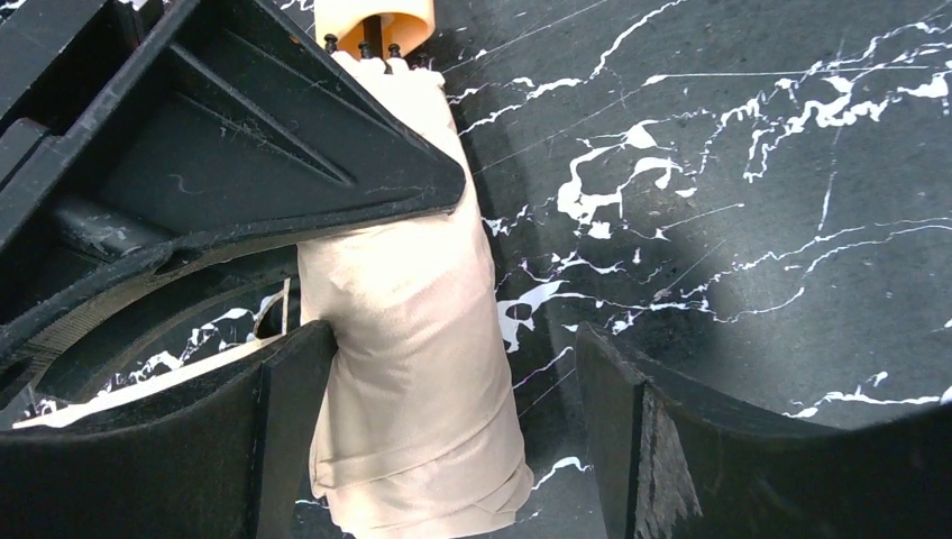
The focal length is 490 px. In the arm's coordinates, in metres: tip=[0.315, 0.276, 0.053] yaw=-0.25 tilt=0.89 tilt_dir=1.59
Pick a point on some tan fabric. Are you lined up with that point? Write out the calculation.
Tan fabric: pixel (421, 474)
Spot straight below the gripper: (451, 332)
Gap right in the picture ≈ -0.004 m
Gap up in the picture ≈ -0.039 m
Picture right, in the arm's axes = (cos(yaw), sin(yaw)) = (cos(-0.25), sin(-0.25)) = (0.969, -0.247)
Picture up, in the arm's axes = (-sin(yaw), cos(yaw)) = (0.247, 0.969)
Move = gap right * picture right + gap up * picture up = -0.004 * (0.969, -0.247) + (-0.039) * (0.247, 0.969) = (-0.014, -0.037) m
New position = tip + move = (0.315, 0.276) + (-0.014, -0.037) = (0.301, 0.239) m
Distance to move = sqrt((-0.014)^2 + (-0.037)^2) = 0.040 m
Lined up (within 0.02 m)? 0.040 >= 0.02, so no
